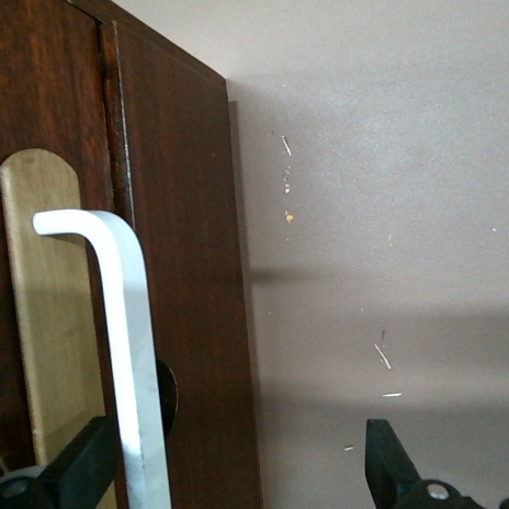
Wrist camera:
[request] State the lateral offset of the white handle with respect to the gripper tips.
a: 3.8cm left
b: 3.8cm right
[reply] a
